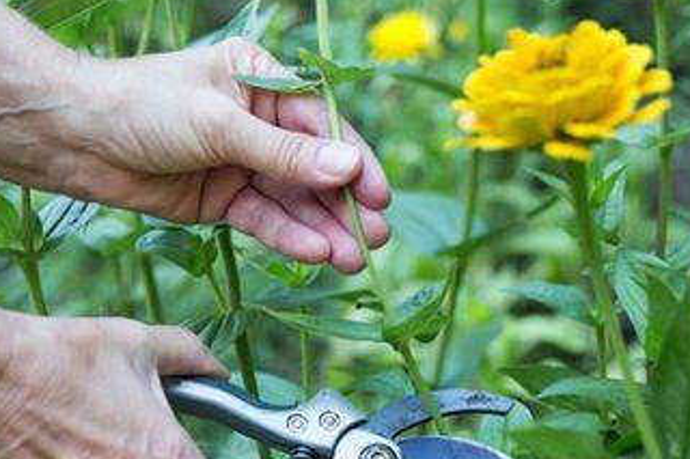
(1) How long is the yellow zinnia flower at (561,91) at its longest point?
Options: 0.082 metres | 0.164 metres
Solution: 0.082 metres
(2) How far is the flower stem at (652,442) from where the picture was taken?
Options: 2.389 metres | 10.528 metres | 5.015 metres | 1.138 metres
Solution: 1.138 metres
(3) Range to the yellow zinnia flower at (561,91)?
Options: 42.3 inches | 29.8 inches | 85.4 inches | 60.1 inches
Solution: 42.3 inches
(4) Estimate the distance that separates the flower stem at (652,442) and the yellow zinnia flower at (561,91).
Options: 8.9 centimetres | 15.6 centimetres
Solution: 15.6 centimetres
